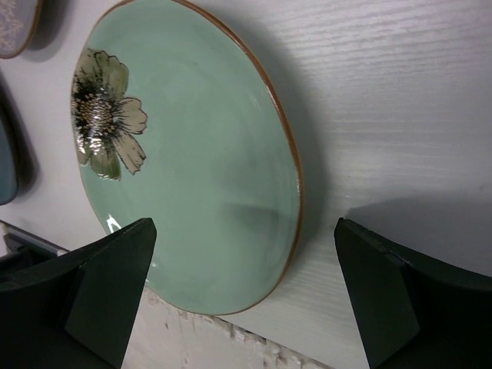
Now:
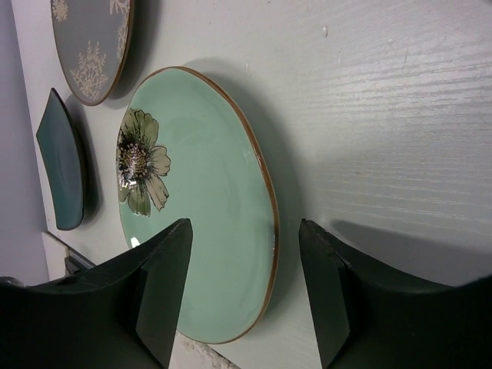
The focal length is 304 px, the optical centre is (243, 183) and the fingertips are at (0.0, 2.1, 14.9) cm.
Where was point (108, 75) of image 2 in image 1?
[23, 20]
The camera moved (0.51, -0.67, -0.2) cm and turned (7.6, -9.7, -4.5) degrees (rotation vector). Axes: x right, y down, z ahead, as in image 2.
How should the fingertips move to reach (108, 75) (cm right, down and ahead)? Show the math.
Same point in image 1: (23, 20)
Lens distortion: small
Without the rotation = (23, 20) rotated by (-7.6, 9.7, 4.5) degrees = (113, 69)
Disparity in y = 69 - 75 = -6 px, too small to triangulate
Estimated depth ≈ 28.9 cm
Right of the camera = (x - centre x) × depth / focal length = (108 - 243) × 28.9 / 304 = -12.8 cm
Down from the camera = (y - centre y) × depth / focal length = (75 - 183) × 28.9 / 304 = -10.3 cm
Offset = (right, down, depth) - fingertips = (-12.8, -10.3, 28.9) - (0.0, 2.1, 14.9) = (-12.8, -12.4, 14.0) cm
Is that point where the fingertips would close? no
